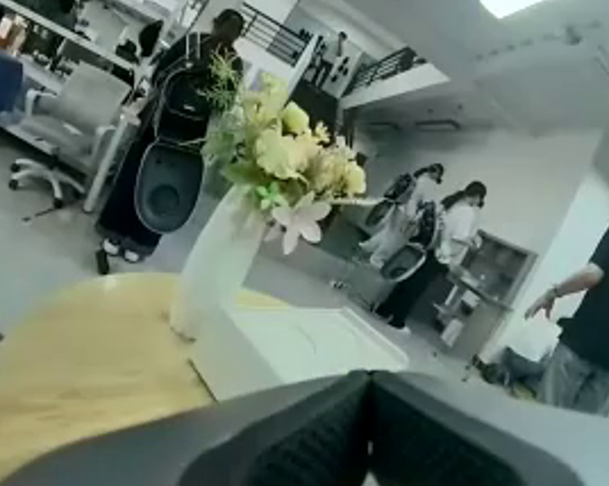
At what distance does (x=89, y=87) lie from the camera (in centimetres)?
211.6

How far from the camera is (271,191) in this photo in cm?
35.9

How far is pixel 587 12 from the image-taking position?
4.984ft

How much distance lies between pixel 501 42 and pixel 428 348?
2983 millimetres

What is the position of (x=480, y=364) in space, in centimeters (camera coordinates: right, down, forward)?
(164.2, 120.8, 295.3)

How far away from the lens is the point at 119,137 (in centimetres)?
206.7

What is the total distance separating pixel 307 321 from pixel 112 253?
1.780 metres

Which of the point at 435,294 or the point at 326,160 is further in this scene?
the point at 435,294

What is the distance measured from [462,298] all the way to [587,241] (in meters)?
1.465

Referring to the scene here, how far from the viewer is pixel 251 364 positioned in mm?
318

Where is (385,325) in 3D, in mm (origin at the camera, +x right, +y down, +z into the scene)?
(746, 797, 3160)

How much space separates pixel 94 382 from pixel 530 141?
4383 millimetres

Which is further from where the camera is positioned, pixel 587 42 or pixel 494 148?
pixel 494 148

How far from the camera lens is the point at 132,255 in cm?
193.4

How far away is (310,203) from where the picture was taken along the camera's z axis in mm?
367

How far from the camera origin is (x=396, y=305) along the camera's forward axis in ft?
10.562

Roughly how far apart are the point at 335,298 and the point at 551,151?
9.325 feet

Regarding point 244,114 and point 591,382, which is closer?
point 244,114

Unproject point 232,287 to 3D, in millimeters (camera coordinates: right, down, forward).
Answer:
(-86, 53, 414)

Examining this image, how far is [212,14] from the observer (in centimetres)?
261.9

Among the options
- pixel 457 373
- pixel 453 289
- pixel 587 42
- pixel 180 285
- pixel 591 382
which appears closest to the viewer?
pixel 180 285

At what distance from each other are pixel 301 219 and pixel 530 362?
334.5 centimetres

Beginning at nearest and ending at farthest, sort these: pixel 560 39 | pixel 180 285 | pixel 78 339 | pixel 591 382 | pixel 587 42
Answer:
pixel 78 339, pixel 180 285, pixel 591 382, pixel 587 42, pixel 560 39
